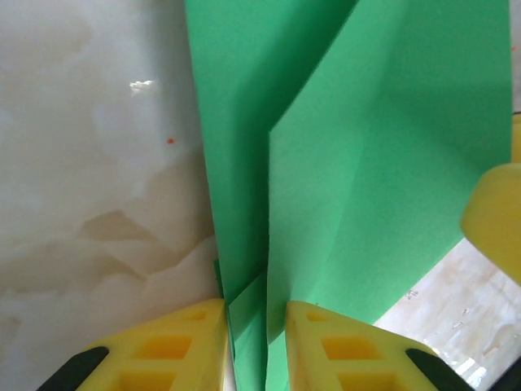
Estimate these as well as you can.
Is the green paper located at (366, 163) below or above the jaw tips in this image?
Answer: above
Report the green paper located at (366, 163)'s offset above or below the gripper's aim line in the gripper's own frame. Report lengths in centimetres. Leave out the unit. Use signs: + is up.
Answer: 3.6
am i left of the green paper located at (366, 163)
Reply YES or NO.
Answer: YES
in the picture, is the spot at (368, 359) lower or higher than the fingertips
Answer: lower
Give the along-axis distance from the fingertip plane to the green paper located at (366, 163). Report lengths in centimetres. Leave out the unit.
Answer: 3.0
